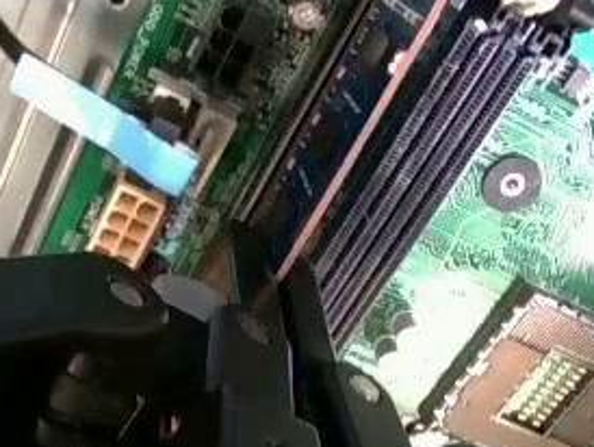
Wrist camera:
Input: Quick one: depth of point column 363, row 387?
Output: 12.3 centimeters
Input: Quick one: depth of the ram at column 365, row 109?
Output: 16.4 centimeters
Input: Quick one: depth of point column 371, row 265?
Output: 17.8 centimeters
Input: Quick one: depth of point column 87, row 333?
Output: 9.7 centimeters
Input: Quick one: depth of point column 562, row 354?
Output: 19.7 centimeters
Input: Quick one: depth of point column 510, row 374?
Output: 19.8 centimeters
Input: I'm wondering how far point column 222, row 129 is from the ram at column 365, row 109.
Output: 2.7 centimeters
